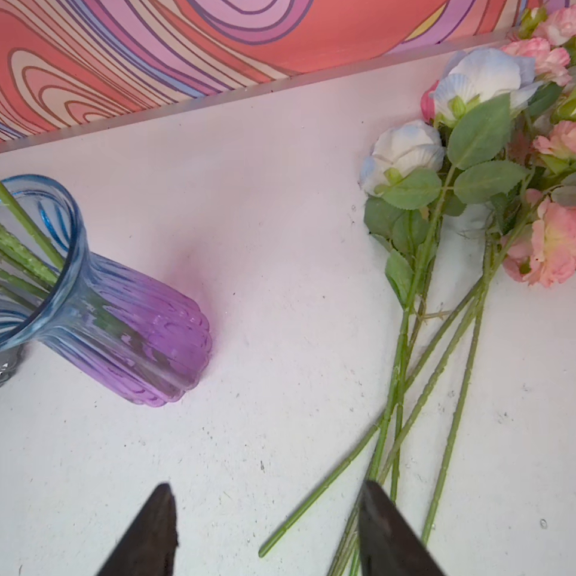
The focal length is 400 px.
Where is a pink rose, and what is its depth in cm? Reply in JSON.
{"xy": [535, 48], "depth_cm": 35.9}
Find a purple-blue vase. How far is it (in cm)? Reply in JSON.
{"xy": [120, 325], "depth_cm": 28.2}
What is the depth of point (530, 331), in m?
0.344
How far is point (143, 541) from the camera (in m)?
0.074
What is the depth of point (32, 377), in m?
0.445
